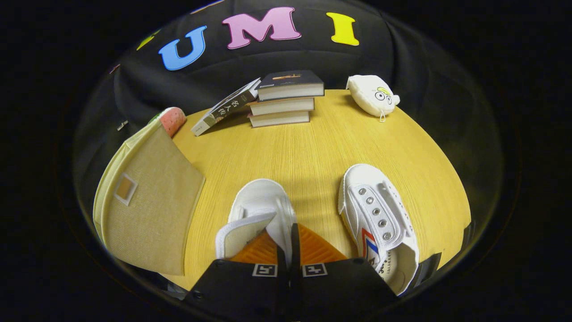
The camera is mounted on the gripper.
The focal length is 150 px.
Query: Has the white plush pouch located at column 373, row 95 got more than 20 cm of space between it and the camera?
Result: yes
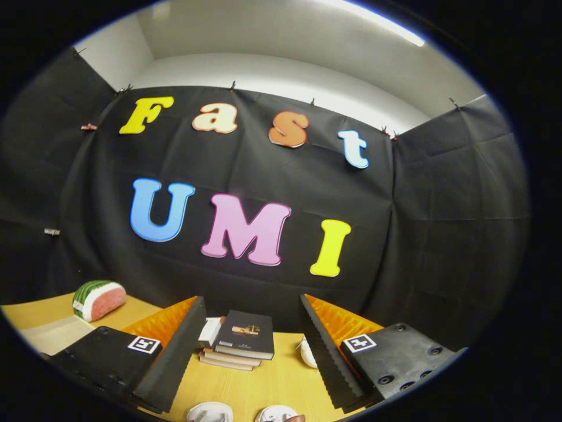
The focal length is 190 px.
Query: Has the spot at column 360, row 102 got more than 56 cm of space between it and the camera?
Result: yes
